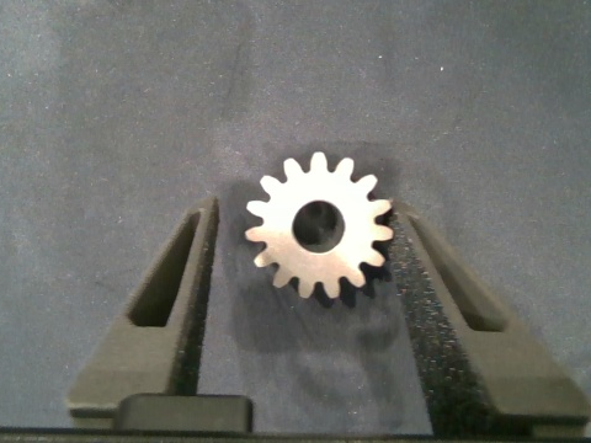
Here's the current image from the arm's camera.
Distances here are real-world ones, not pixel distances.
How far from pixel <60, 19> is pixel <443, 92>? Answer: Looks like 0.134 m.
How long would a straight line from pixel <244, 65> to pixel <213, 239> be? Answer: My estimate is 0.064 m.
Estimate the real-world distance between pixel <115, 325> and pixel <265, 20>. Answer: About 0.110 m.
